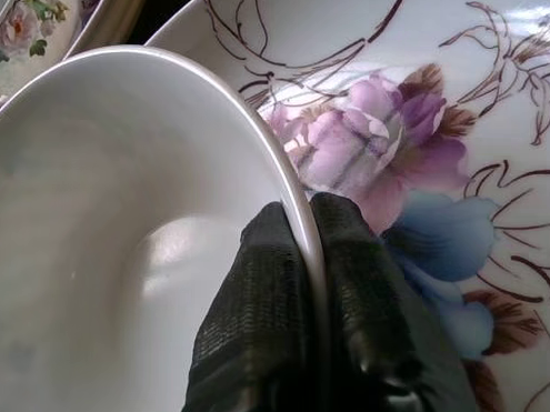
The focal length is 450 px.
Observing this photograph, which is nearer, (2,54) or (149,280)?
(149,280)

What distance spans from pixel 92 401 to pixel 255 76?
12.1cm

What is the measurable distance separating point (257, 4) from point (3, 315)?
0.132 meters

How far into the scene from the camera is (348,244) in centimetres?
6.9

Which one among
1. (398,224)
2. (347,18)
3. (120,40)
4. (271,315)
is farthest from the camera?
(120,40)

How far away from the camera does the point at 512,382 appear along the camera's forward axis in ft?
0.321

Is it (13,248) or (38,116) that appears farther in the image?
(13,248)

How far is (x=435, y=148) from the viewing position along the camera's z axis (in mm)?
120

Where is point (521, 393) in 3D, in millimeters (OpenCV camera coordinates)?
(51, 39, 97)

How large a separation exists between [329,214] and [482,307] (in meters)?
0.052

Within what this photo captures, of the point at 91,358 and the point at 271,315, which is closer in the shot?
the point at 271,315

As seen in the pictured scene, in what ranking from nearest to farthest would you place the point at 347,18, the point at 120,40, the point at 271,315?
1. the point at 271,315
2. the point at 347,18
3. the point at 120,40

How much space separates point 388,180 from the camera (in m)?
0.123

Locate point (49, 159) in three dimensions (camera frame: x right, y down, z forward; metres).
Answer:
(-0.068, -0.014, 0.132)

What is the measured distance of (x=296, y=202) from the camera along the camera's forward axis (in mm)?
74

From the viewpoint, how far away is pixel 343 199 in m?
0.086

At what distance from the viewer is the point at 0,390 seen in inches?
5.38

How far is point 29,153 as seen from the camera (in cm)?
12.8

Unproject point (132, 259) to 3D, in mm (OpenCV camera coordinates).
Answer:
(-48, 18, 151)

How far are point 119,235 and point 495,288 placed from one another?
0.113 metres

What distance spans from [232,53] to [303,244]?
0.363ft

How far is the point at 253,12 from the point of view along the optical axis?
15.4 centimetres
